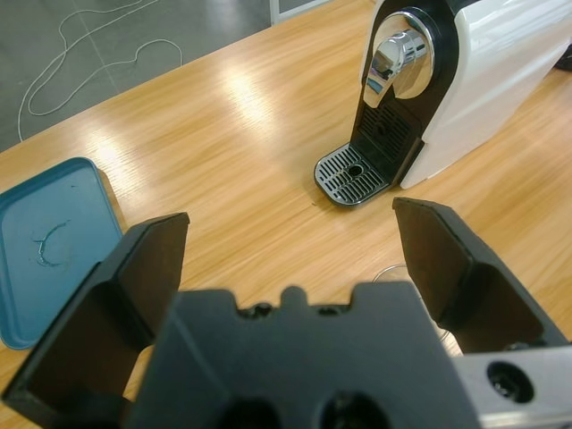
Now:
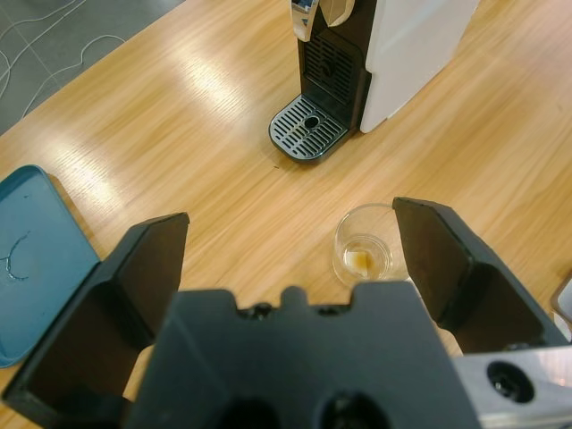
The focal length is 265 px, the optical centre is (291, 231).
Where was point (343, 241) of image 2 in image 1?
hidden
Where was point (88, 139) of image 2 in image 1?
[142, 145]
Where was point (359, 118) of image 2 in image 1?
[402, 176]
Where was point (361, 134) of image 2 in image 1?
[400, 189]
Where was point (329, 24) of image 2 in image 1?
[396, 96]
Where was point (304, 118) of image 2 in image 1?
[349, 165]
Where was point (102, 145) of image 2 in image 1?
[154, 152]
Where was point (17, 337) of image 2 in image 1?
[35, 321]
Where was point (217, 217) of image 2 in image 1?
[250, 242]
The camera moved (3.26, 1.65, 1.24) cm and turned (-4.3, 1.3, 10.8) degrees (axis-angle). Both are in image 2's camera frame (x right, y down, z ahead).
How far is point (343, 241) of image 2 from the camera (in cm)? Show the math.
Same point in image 1: hidden, so can't triangulate
Depth ≈ 30.8 cm
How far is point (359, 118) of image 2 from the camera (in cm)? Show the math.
Same point in image 1: (402, 176)
Lens distortion: small
Corrected for the turn = (402, 176) rotated by (4.3, -1.3, -10.8) degrees = (383, 136)
Disparity in x = 383 - 359 = 24 px
Pixels from centre = 383 - 291 = 92 px
Depth = (focal length × move right - pixels from centre × move ahead) / disparity = (265 × 3.26 - 92 × 1.24) / 24 = (863.9 - 114.08) / 24 = 749.82 / 24 = 31.2 cm
